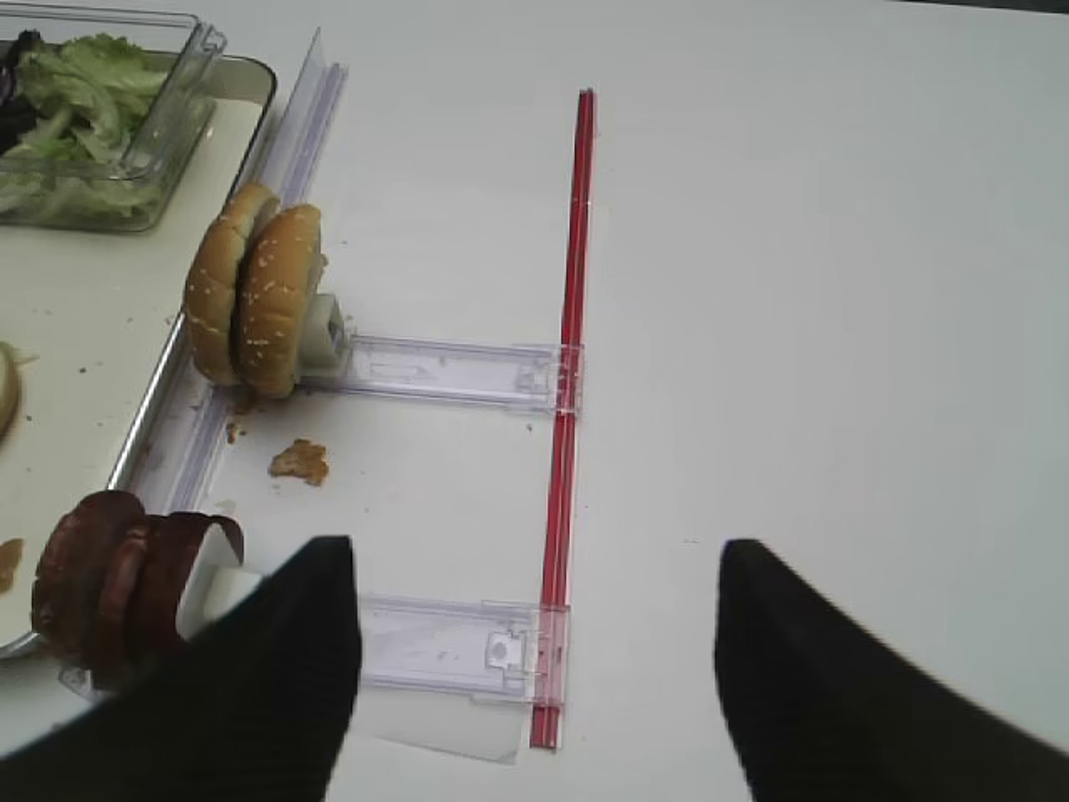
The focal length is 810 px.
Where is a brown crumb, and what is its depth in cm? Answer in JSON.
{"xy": [299, 460], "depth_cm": 37.2}
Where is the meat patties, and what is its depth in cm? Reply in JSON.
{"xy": [116, 577], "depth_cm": 27.8}
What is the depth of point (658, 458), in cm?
38.2
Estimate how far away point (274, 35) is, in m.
0.555
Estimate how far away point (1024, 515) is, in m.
0.373
